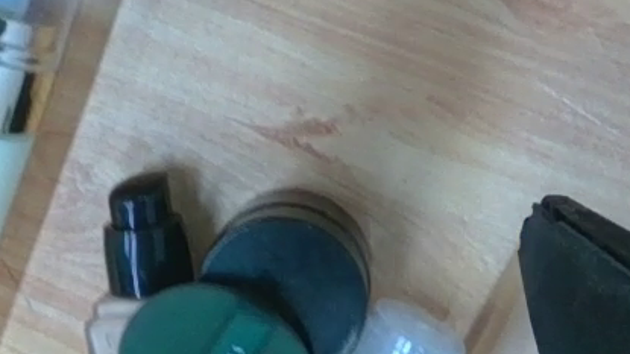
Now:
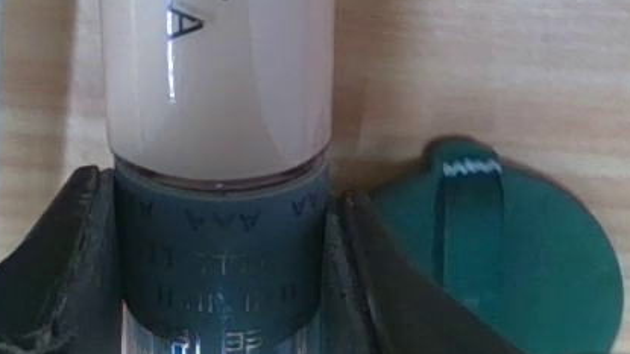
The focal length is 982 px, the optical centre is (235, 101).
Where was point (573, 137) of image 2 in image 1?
out of view
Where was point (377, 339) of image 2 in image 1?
on the gripper
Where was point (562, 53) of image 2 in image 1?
out of view
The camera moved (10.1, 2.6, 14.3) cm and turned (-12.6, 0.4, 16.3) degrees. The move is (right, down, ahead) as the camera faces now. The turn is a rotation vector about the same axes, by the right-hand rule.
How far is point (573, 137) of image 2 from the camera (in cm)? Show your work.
In image 1: out of view, so can't triangulate
Depth by eye ≈ 15.3 cm
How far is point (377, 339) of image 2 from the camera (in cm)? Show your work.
In image 1: it moves with the camera, so can't triangulate
Depth by eye ≈ 8.7 cm
